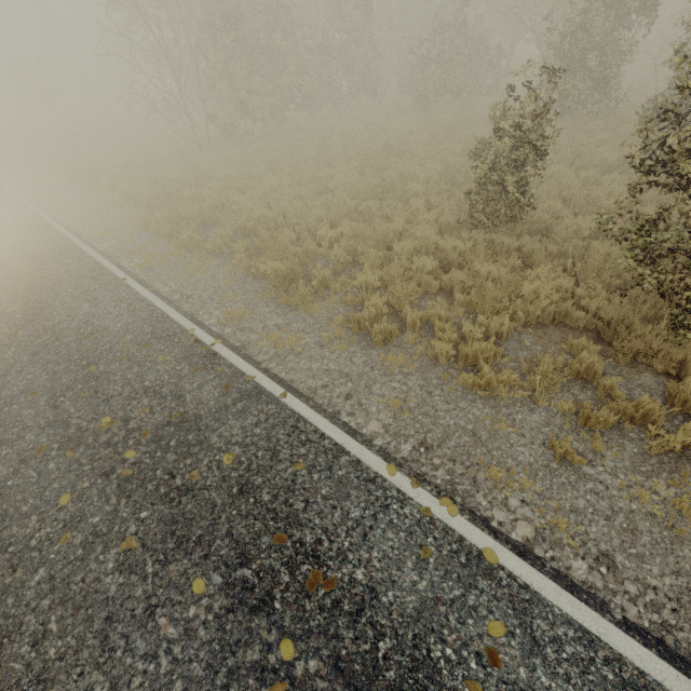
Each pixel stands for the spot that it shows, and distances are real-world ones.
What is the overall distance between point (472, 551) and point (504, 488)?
0.88 m

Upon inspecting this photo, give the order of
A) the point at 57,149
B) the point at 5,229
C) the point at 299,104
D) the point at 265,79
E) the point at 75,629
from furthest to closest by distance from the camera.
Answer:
the point at 57,149 → the point at 299,104 → the point at 265,79 → the point at 5,229 → the point at 75,629

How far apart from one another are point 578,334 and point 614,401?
151 centimetres

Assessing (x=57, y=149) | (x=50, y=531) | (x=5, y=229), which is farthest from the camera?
(x=57, y=149)

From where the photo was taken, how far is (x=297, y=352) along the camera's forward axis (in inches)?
232

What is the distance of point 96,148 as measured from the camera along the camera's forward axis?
19.3 m

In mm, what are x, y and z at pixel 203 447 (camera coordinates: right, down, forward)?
(-1820, 1308, 4430)

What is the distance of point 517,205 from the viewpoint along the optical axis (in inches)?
271

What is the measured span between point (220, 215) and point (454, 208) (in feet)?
22.6

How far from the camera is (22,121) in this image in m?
32.2

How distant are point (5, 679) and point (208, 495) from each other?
1987 millimetres

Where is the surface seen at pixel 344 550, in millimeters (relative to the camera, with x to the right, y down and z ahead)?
(-5, 2023, 3416)

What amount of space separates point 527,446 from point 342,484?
2315mm

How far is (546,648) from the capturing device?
2.78 metres

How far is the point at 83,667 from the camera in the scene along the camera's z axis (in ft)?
9.53

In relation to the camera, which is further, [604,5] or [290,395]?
[604,5]

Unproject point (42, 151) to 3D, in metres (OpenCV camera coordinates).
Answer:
(-17.18, -10.99, 19.59)

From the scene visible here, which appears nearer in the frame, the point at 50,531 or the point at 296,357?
the point at 50,531

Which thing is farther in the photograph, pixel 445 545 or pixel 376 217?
pixel 376 217

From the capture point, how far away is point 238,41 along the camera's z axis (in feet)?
46.8

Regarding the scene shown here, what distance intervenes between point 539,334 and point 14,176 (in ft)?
80.4

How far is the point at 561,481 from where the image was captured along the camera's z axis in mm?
3906

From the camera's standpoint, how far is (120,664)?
114 inches
